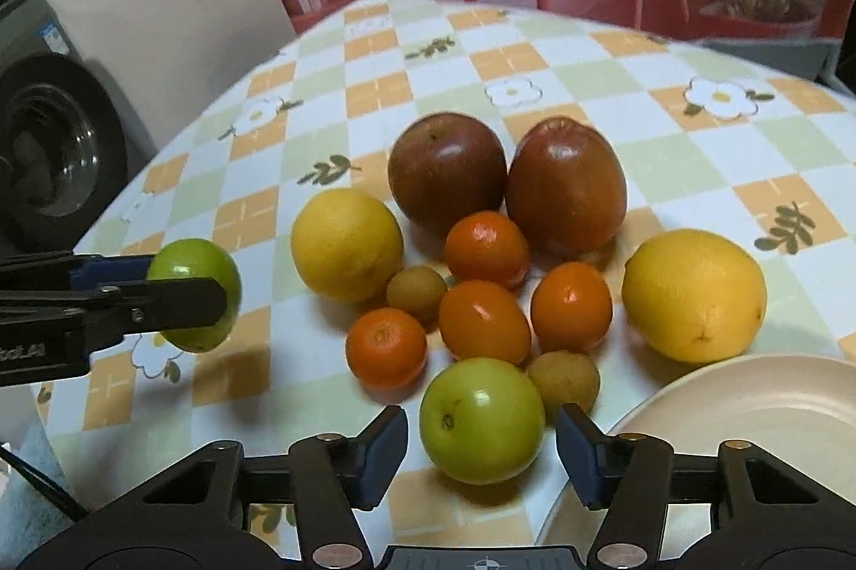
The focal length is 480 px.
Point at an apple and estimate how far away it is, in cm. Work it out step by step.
Location: (483, 420)
Edges: (482, 358), (482, 484)
Size in the image = 484 - 358 = 126 px
Actual size: about 4.7 cm
Distance from the camera = focal length * actual size / size in the image = 480 * 4.7 / 126 = 17.9 cm
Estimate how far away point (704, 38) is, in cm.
84.4
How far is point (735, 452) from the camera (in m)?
0.084
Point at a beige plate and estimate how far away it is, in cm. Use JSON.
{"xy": [828, 416], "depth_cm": 16.3}
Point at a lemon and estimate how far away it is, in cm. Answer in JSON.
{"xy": [691, 288], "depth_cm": 16.9}
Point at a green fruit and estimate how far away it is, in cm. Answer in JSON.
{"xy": [191, 256], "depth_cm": 17.3}
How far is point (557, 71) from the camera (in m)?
0.348
